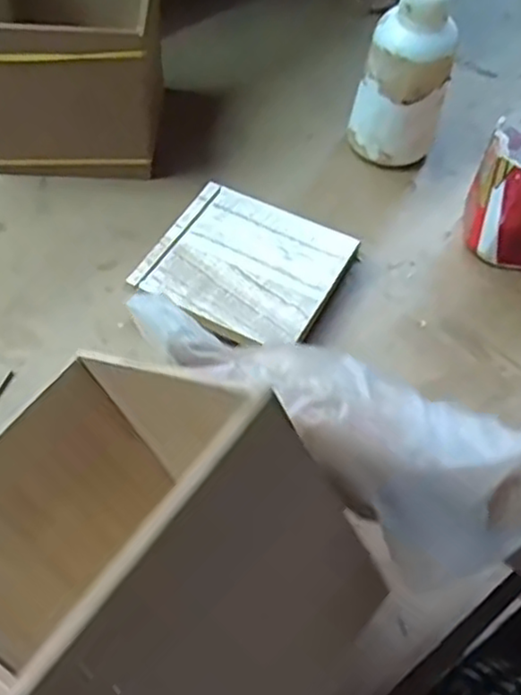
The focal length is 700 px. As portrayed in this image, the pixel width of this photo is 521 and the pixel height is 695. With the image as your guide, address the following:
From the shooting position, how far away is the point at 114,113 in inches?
18.31

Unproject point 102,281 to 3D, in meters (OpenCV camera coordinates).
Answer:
(-0.102, -0.042, 0.448)

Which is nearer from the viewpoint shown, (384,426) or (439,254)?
(384,426)

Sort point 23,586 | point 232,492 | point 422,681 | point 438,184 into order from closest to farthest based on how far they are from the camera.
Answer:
1. point 232,492
2. point 23,586
3. point 422,681
4. point 438,184

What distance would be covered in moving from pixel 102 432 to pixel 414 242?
28.1 cm

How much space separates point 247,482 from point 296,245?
24.9cm

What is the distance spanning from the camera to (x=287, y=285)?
42.4 cm

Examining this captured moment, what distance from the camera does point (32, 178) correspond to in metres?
0.499

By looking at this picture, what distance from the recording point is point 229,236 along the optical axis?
1.460 ft

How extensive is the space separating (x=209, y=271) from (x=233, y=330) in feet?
0.151

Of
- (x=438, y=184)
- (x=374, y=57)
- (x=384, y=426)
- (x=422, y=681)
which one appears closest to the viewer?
(x=384, y=426)

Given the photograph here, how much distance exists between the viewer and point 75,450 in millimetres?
287

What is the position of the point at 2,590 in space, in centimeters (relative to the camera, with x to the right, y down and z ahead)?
(-10.2, 9.6, 26.6)

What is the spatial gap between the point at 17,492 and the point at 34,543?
2.4 centimetres

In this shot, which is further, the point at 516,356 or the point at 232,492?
the point at 516,356

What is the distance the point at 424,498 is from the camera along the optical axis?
251mm

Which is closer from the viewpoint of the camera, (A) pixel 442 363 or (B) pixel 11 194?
(A) pixel 442 363

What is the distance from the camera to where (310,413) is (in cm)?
24.0

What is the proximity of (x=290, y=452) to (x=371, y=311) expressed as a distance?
243 millimetres

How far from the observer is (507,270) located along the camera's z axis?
479mm

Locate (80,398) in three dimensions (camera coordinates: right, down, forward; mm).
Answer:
(-74, 21, 284)

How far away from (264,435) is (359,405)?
0.159 ft

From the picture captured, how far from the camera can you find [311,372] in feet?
0.849
